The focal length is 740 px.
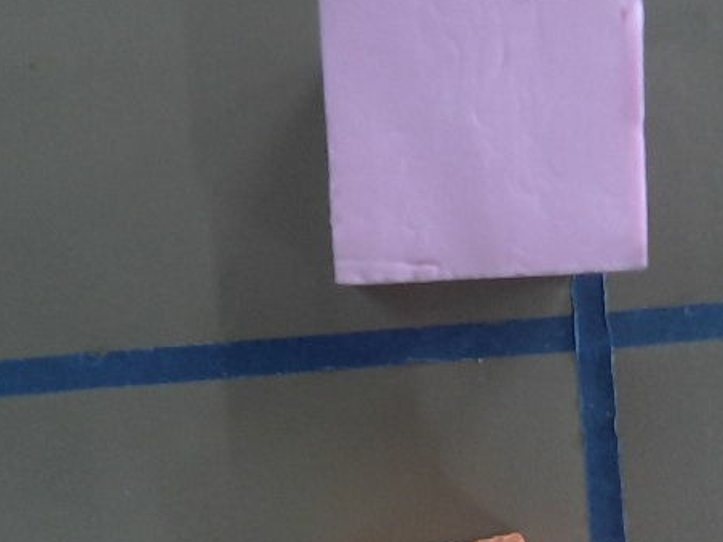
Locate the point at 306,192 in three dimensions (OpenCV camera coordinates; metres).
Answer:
(-0.015, -0.021, 0.199)

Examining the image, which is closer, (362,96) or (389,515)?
(362,96)

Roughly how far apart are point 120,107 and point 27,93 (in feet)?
0.08

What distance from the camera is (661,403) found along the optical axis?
0.19 meters

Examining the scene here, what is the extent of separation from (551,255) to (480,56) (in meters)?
0.04

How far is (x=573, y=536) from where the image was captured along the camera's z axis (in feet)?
0.64

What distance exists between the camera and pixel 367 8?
141 mm

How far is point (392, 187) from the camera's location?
142mm

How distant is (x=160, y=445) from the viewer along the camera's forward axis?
0.652 ft

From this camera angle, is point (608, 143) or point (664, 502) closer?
point (608, 143)

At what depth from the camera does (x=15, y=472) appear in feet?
0.66

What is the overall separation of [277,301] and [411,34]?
84 mm

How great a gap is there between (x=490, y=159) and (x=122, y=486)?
5.18 inches

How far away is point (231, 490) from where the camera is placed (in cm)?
19.8

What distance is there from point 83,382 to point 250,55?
0.320ft

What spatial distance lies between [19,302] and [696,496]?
188 mm

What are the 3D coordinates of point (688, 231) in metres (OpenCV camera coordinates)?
(0.087, -0.011, 0.196)

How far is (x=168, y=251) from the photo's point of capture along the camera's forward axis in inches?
7.87

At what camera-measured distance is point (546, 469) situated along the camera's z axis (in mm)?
195

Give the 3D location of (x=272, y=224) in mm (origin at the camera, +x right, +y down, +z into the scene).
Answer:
(-23, -12, 199)

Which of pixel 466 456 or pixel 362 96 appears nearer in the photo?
pixel 362 96
